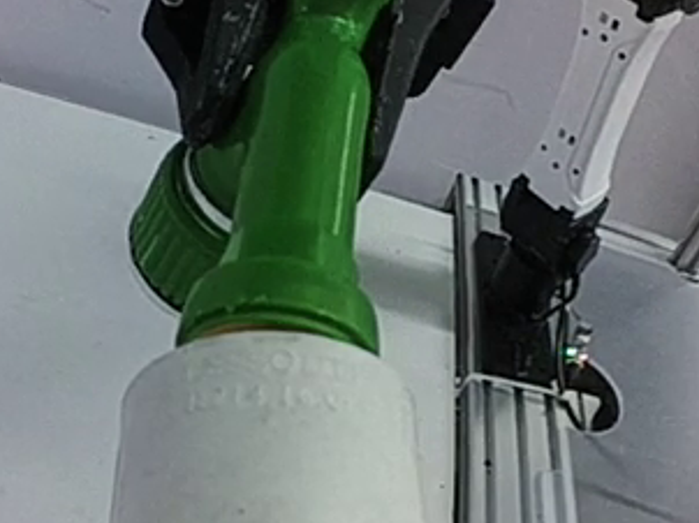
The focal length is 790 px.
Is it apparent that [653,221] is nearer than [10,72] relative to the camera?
No

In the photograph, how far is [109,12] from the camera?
2.602 feet

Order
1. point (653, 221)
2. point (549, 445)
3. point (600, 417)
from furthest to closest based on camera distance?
1. point (653, 221)
2. point (600, 417)
3. point (549, 445)

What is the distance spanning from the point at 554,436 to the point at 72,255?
0.44m

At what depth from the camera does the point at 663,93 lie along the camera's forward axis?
798mm

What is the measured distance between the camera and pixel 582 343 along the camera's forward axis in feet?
2.39

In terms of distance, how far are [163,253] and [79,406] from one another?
1.393 ft

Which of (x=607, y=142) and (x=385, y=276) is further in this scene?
(x=385, y=276)

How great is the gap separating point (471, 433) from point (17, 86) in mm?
608

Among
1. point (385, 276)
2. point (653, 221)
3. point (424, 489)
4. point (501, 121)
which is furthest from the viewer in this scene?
point (653, 221)

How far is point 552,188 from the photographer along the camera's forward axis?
0.63 m

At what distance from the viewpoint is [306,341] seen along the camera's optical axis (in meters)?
0.09

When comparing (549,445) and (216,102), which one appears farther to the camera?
(549,445)

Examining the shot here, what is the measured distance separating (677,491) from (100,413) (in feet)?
1.59

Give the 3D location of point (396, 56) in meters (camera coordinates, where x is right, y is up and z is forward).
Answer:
(0.010, 0.042, 0.157)

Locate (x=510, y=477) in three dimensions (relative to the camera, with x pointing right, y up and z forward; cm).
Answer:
(12.7, -16.9, 59.4)

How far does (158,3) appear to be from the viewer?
0.18 metres

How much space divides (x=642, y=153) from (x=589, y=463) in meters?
0.38

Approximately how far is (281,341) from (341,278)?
20 millimetres

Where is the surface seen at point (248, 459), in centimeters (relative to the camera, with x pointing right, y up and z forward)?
(-1.0, -1.9, 7.5)

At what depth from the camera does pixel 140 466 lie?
0.08 meters

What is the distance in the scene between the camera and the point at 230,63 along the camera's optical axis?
0.446 feet

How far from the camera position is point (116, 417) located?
0.54 metres
